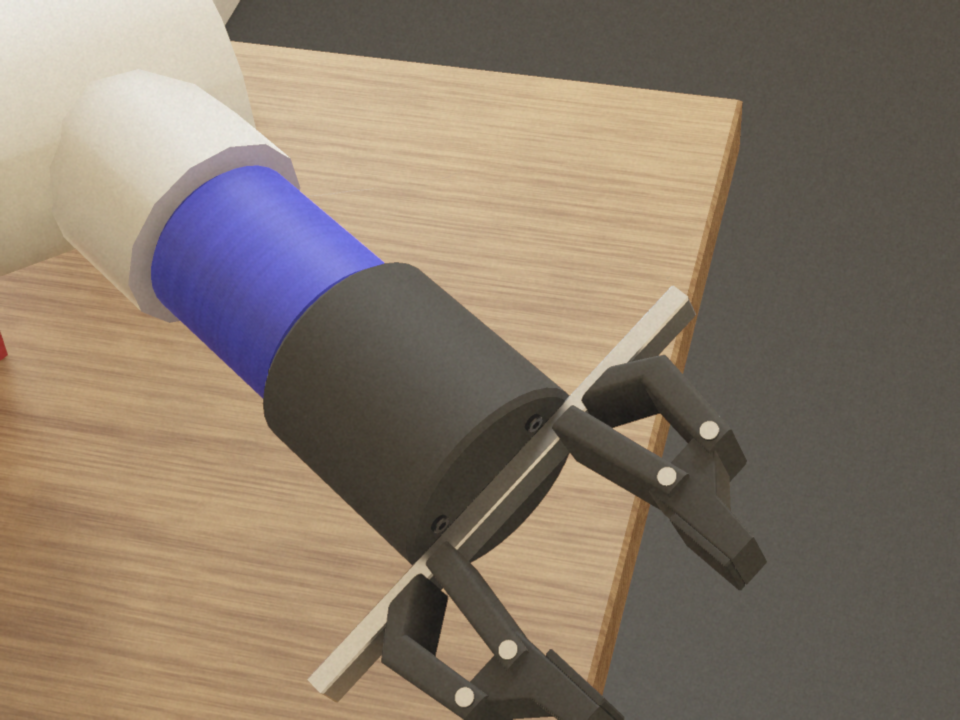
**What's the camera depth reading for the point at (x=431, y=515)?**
Close to 44.8cm.

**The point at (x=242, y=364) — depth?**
It's 48.6cm away.

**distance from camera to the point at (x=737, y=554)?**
Around 42.8cm.

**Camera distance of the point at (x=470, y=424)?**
44.0cm, roughly.

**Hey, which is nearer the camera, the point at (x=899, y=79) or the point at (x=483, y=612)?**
The point at (x=483, y=612) is closest.

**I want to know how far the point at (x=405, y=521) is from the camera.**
44.6cm, roughly.

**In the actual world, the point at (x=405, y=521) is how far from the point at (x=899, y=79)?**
About 159.5cm.

